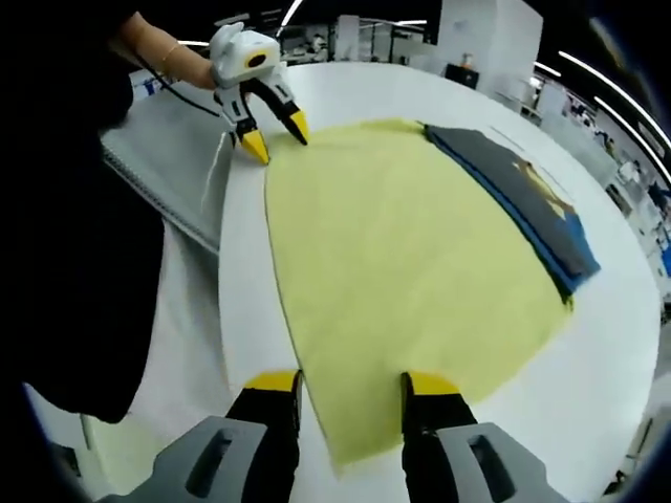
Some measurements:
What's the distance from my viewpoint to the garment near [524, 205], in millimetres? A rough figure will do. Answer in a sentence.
The picture puts the garment near [524, 205] at a depth of 198 millimetres.
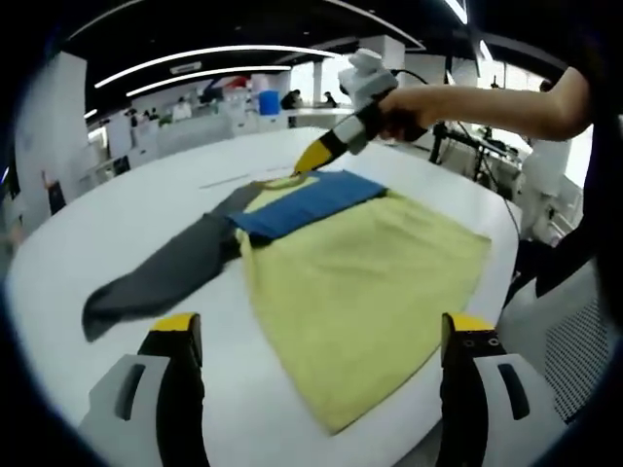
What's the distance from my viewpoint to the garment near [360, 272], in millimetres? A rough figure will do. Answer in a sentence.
The picture puts the garment near [360, 272] at a depth of 241 millimetres.
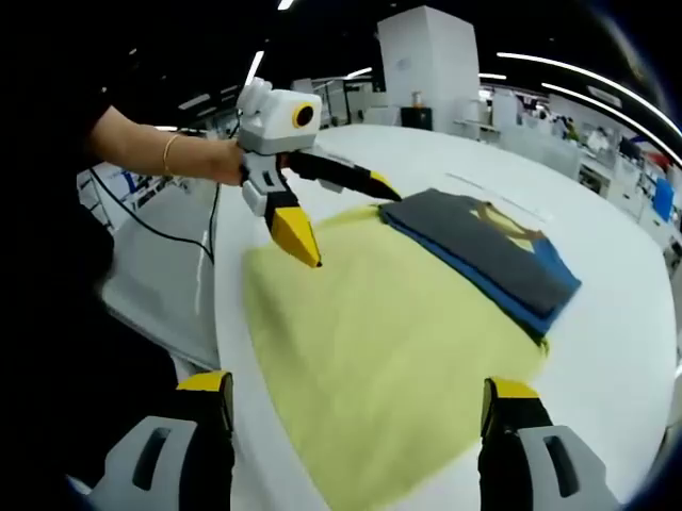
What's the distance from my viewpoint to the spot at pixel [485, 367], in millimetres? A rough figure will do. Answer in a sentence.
The picture puts the spot at pixel [485, 367] at a depth of 160 millimetres.
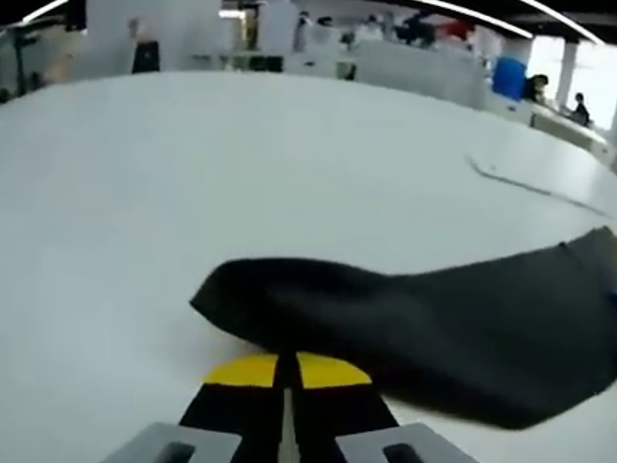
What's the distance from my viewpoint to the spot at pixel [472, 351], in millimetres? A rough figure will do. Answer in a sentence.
The picture puts the spot at pixel [472, 351] at a depth of 134 millimetres.
